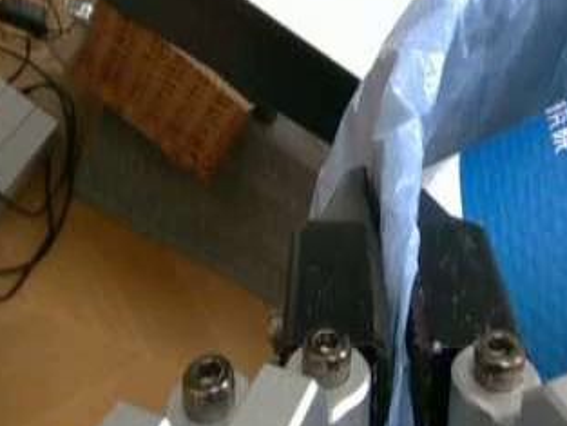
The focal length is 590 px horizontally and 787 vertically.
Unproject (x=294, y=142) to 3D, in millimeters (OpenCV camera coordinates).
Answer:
(29, -126, 1376)

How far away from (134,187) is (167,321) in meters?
0.195

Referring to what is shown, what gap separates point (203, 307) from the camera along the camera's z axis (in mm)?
1151

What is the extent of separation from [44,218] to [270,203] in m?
0.429

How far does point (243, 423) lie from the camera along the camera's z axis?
0.257 feet

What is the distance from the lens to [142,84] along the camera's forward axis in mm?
1055

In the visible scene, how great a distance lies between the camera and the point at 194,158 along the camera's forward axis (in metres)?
1.128

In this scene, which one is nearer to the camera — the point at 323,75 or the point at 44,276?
the point at 323,75

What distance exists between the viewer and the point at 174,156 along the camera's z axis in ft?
3.707

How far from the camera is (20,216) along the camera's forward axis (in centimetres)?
104.8

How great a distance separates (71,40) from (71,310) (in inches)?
20.19

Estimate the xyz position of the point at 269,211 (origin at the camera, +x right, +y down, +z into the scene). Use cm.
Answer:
(-2.7, -0.4, 121.5)

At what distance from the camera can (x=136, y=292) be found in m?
1.090

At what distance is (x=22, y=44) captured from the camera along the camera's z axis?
1.244 meters

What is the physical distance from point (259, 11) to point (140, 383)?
2.672 feet

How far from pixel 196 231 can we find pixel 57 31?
18.94 inches

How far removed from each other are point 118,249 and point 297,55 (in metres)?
0.895

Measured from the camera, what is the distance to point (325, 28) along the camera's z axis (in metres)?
0.296

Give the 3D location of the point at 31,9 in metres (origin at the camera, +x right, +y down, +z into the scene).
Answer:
(-0.535, -0.326, 1.287)
